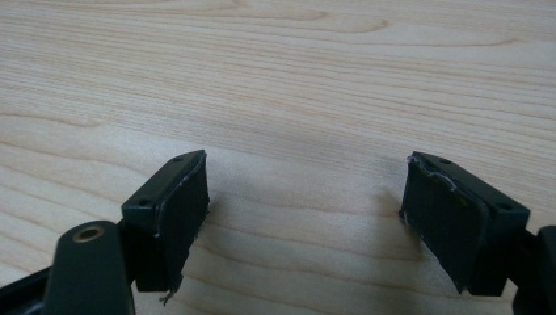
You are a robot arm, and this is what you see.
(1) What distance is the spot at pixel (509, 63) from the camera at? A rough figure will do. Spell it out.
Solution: fourteen centimetres
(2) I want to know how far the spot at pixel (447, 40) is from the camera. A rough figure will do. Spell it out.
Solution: fifteen centimetres
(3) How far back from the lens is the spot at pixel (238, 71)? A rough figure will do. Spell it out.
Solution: fourteen centimetres
